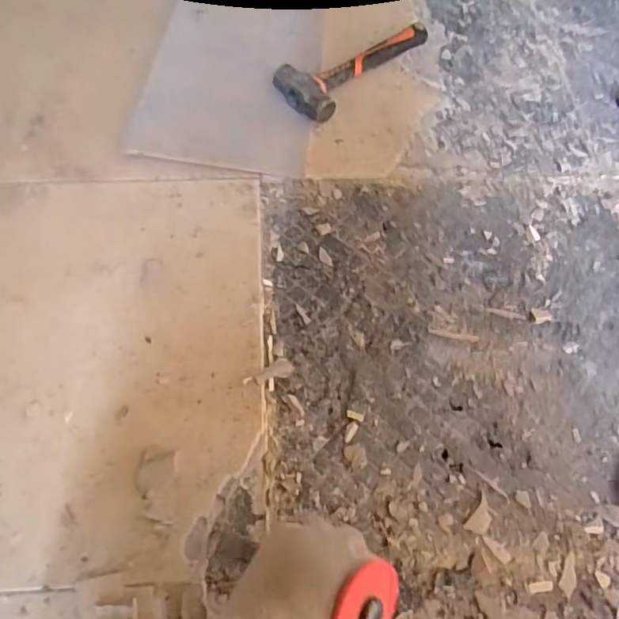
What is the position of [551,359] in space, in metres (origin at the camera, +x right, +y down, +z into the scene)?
(0.287, 0.060, 0.649)

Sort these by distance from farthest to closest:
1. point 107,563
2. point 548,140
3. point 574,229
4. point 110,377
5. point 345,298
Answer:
point 548,140
point 574,229
point 345,298
point 110,377
point 107,563

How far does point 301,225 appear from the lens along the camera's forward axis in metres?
0.735

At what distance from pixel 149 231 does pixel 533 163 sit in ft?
1.851

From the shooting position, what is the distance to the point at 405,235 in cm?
73.3

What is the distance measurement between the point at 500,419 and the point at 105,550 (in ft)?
1.408

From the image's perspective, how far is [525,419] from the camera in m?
0.612

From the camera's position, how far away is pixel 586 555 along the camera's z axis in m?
0.542

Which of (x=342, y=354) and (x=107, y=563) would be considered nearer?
(x=107, y=563)

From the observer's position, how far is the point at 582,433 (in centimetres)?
60.8

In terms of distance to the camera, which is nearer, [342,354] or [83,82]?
[342,354]

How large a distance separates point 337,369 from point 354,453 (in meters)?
0.100

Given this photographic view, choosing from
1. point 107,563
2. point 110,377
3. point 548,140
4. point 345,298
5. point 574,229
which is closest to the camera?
point 107,563

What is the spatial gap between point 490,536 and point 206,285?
1.374ft

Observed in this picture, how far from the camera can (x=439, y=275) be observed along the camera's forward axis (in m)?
0.702

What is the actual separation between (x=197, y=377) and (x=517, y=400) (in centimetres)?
36.3

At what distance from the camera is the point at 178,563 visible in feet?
1.687

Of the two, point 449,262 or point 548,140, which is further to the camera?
point 548,140

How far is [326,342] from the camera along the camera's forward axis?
650mm

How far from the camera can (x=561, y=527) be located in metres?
0.555

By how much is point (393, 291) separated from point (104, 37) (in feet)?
2.092

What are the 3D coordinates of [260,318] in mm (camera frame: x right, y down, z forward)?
(-58, 11, 655)

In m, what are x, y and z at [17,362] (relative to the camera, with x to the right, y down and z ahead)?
(-0.324, 0.059, 0.608)
